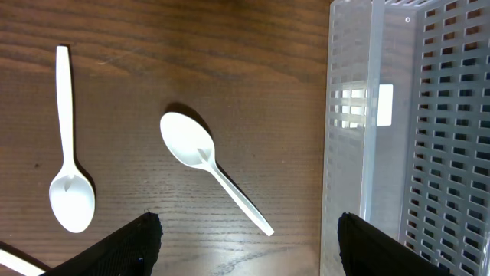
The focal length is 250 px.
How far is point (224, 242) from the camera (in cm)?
26.7
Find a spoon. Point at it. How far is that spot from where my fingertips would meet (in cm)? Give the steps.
Where the fingertips would meet: at (244, 226), depth ≈ 9.5 cm
Spoon: at (187, 139), depth ≈ 23.5 cm
Ahead = object depth − fingertip depth = 23.5 − 9.5 = 14.0 cm
Right of the fingertips ≈ -5.5 cm
Down from the fingertips ≈ -3.3 cm
Straight-line distance = √(ahead² + right² + down²) = √(14.0² + (-5.5)² + (-3.3)²) = 15.4 cm
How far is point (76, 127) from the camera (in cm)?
22.5
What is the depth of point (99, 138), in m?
0.230
